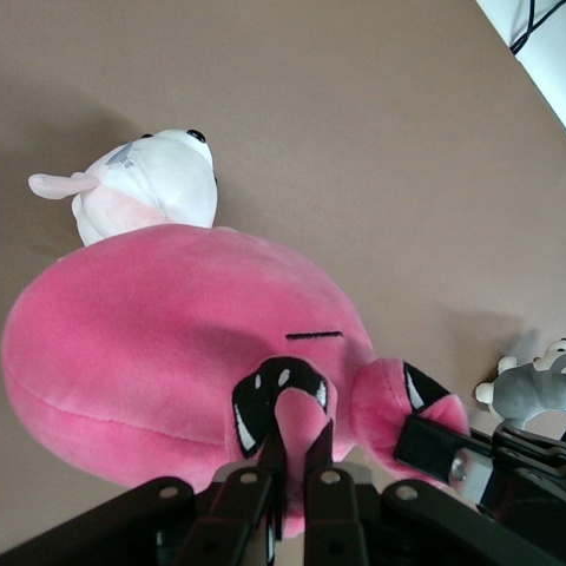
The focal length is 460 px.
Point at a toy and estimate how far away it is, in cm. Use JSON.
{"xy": [173, 320], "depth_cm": 19.2}
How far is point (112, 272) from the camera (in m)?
0.198
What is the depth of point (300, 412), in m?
0.147
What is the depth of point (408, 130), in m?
0.620
